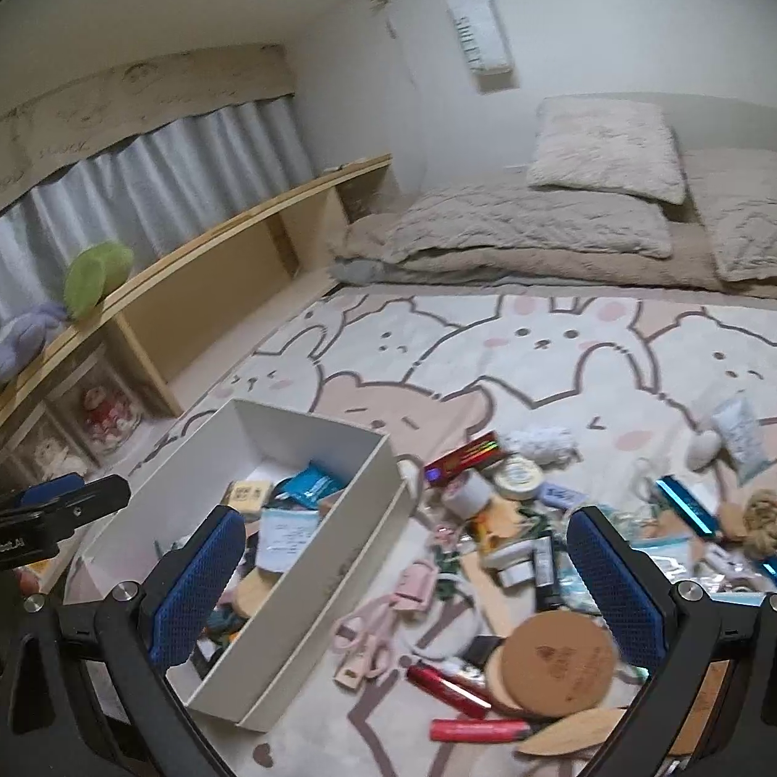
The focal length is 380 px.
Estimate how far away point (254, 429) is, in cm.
51.3
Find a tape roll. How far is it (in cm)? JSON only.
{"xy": [467, 494], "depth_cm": 35.4}
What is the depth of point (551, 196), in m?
0.750
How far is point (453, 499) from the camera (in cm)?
35.9
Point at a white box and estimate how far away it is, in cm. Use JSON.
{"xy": [248, 441], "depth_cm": 52.6}
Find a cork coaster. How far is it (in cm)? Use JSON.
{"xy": [557, 664], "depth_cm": 22.7}
